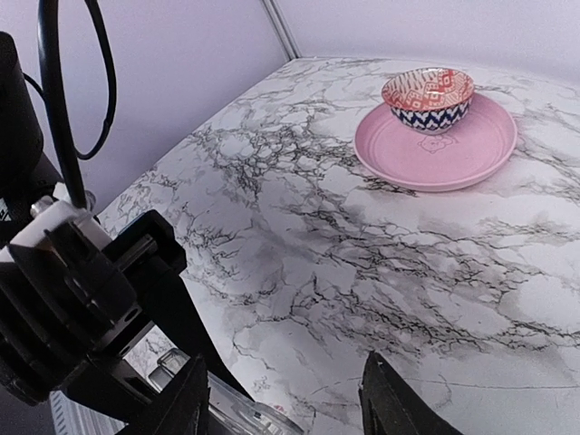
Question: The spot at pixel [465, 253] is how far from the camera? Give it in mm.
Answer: about 238 mm

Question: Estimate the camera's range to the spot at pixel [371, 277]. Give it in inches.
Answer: about 10 in

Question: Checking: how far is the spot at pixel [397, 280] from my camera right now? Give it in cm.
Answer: about 25 cm

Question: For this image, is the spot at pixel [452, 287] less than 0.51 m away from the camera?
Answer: yes

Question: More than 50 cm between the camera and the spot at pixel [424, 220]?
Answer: no

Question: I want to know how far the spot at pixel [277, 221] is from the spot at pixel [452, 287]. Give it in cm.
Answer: about 21 cm

